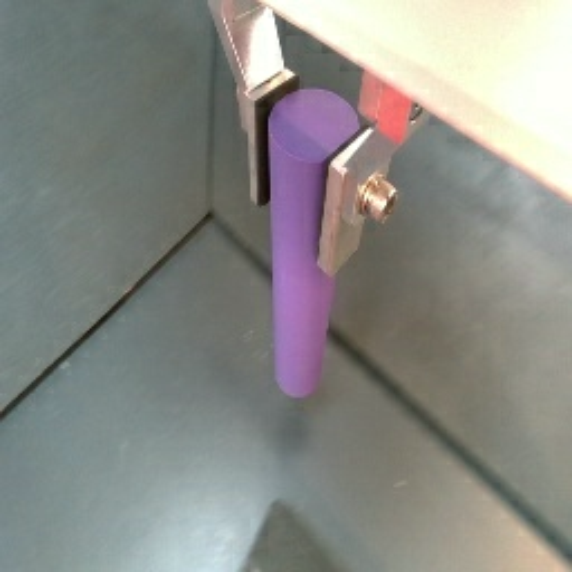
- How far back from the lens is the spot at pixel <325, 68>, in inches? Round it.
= 12
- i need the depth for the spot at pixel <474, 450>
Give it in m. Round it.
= 0.26
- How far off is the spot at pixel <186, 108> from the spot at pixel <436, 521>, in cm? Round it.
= 36
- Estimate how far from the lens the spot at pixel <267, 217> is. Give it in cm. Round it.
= 35
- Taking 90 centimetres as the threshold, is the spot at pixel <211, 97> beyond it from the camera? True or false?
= False
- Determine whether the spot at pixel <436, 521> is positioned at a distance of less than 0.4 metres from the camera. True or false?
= True
